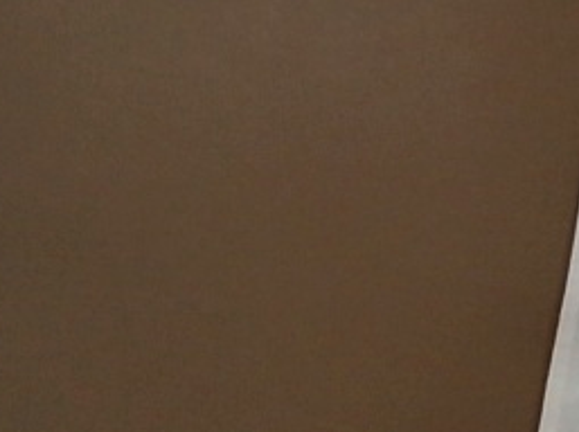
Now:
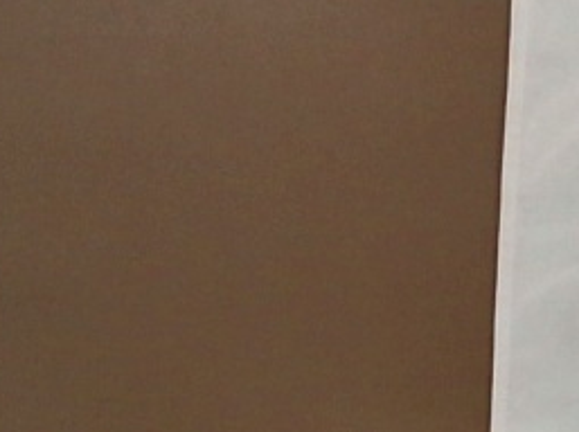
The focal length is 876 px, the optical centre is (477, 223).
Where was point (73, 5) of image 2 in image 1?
[116, 152]
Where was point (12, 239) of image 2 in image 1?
[22, 381]
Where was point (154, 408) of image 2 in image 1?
out of view
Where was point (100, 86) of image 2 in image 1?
[134, 238]
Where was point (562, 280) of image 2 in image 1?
out of view
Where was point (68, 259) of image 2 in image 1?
[78, 410]
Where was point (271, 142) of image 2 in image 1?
[306, 318]
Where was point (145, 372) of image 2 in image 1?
out of view
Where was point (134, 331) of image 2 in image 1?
out of view
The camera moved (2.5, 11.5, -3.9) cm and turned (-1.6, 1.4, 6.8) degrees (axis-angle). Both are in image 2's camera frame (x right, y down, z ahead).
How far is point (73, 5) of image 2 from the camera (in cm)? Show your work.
Match in image 1: (116, 152)
Lens distortion: small
Without the rotation = (116, 152) rotated by (1.6, -1.4, -6.8) degrees = (83, 172)
Disparity in y = 172 - 5 = 167 px
Pixels from centre = 172 - 223 = -51 px
Depth = (focal length * move down - pixels from centre * move ahead) / disparity = (876 * 11.5 - (-51) * (-3.9)) / 167 = (10074 - 198.9) / 167 = 9875.1 / 167 = 59.1 cm
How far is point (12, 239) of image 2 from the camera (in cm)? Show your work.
Match in image 1: (22, 381)
Lens distortion: small
Without the rotation = (22, 381) rotated by (1.6, -1.4, -6.8) degrees = (18, 412)
Disparity in y = 412 - 239 = 173 px
Pixels from centre = 412 - 223 = 189 px
Depth = (focal length * move down - pixels from centre * move ahead) / disparity = (876 * 11.5 - 189 * (-3.9)) / 173 = (10074 - (-737.1)) / 173 = 10811.1 / 173 = 62.5 cm
